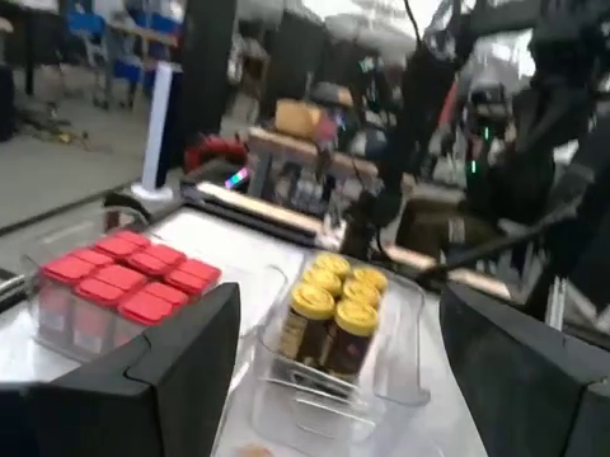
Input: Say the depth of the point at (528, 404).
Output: 7.1 centimetres.
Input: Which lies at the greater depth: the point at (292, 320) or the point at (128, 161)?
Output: The point at (128, 161).
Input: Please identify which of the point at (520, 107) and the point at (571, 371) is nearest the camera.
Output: The point at (571, 371).
